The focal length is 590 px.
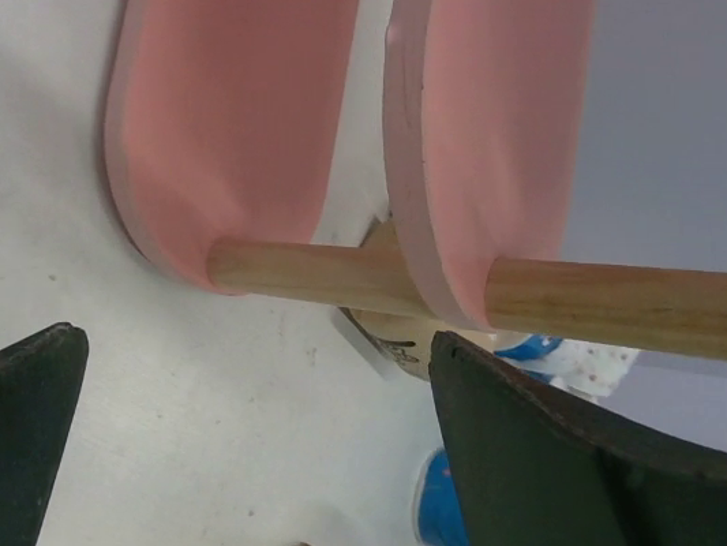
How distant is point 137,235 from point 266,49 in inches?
5.86

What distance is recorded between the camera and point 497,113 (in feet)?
0.802

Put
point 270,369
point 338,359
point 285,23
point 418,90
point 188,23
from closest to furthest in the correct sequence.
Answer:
1. point 418,90
2. point 188,23
3. point 285,23
4. point 270,369
5. point 338,359

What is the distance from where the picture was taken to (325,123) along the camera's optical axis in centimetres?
42.6

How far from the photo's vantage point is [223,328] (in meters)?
0.391

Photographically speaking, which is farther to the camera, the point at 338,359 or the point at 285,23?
the point at 338,359

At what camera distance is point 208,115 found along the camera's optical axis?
33.0 cm

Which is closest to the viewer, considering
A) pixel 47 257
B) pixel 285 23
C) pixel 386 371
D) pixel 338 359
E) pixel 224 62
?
pixel 47 257

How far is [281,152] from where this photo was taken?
1.272 feet

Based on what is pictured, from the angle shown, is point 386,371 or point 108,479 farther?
point 386,371

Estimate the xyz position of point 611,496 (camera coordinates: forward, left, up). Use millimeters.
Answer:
(73, -28, -26)

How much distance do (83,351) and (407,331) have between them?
346 millimetres

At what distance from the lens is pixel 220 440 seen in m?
0.395

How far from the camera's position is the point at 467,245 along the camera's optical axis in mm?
230

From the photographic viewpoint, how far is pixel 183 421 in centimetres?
36.6

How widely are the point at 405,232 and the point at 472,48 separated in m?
0.071

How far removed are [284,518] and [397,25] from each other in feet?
1.284

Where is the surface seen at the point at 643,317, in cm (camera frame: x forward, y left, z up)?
(21.9, -9.5, -1.5)

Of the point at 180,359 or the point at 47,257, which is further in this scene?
the point at 180,359

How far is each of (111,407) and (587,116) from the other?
53.1 centimetres

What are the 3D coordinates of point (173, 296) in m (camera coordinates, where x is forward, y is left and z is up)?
(0.352, 0.117, -0.015)

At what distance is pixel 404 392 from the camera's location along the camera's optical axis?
2.035ft

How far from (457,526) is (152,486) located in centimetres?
38.5
